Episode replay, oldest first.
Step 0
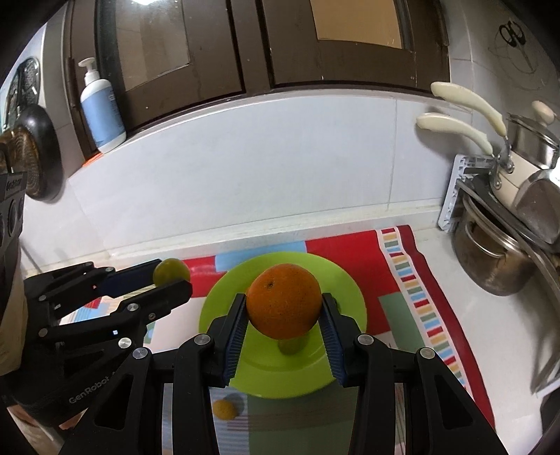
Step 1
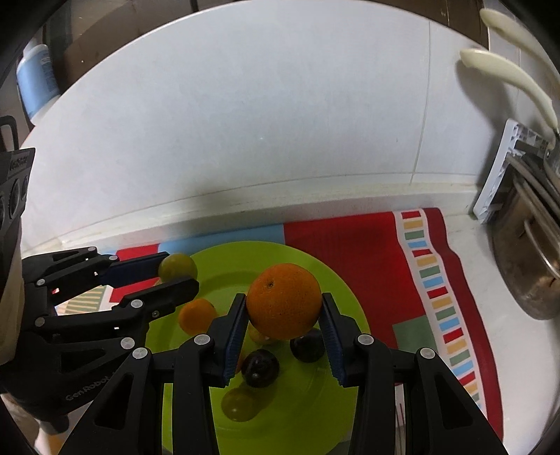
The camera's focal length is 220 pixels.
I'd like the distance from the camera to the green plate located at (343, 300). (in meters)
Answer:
0.167 m
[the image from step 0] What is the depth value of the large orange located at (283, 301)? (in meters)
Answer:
0.099 m
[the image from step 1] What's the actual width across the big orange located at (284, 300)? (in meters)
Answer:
0.038 m
